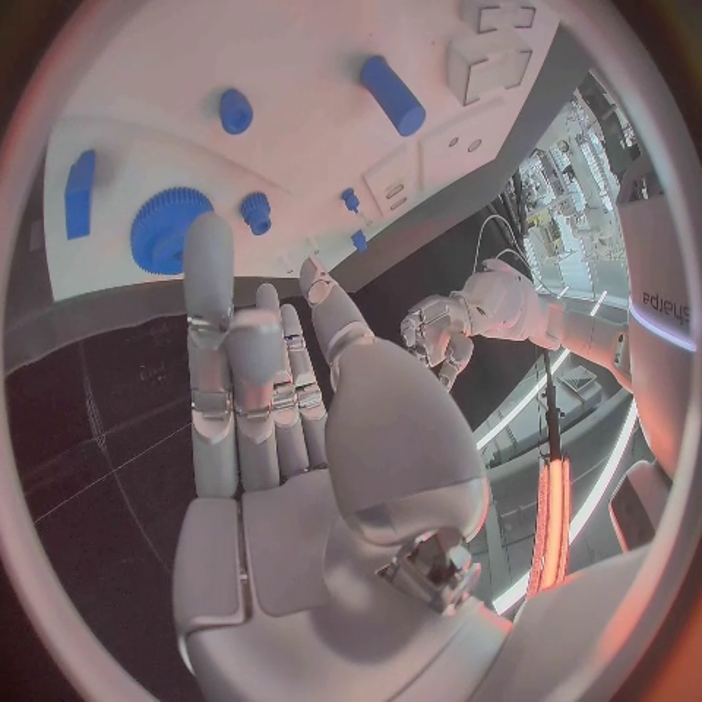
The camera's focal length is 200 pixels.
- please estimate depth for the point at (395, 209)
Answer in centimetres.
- 25.8 centimetres or so.
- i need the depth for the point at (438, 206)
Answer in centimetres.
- About 34.6 centimetres from the camera.
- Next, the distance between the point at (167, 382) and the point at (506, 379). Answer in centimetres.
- Approximately 192.1 centimetres.
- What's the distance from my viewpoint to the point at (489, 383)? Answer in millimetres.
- I'd estimate 1175 millimetres.
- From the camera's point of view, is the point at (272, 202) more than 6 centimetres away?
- Yes.
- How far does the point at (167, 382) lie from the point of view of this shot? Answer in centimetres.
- About 48.6 centimetres.
